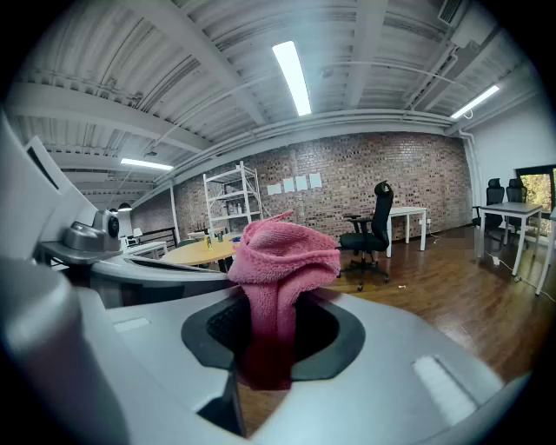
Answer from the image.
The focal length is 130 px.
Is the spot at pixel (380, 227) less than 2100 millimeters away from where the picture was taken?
Yep
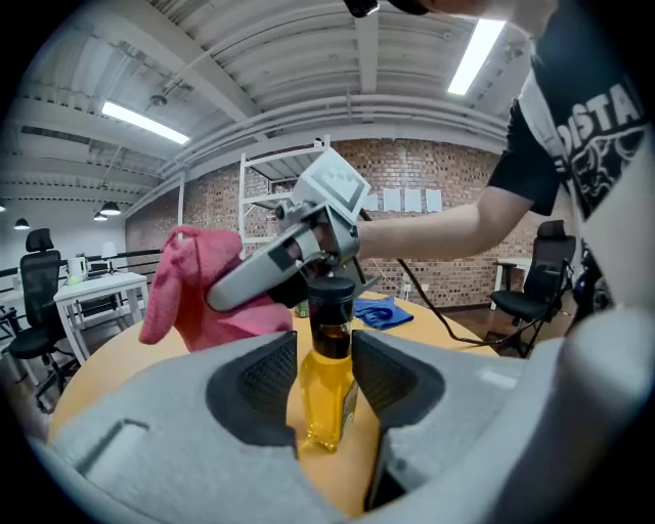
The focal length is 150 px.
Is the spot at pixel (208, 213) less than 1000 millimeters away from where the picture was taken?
Nope
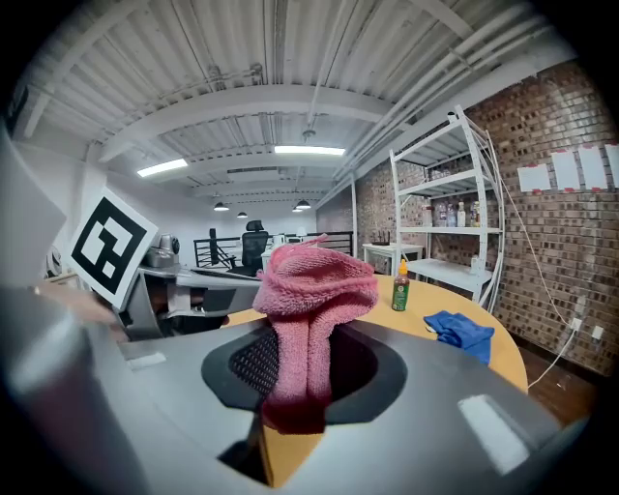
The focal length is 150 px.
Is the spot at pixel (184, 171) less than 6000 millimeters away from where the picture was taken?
Yep
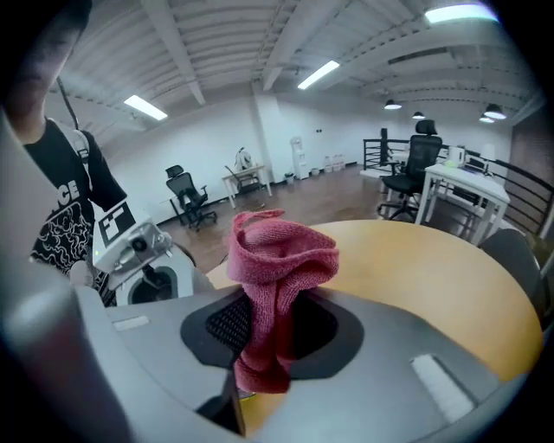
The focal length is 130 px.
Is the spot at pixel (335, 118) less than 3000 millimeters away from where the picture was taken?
Nope
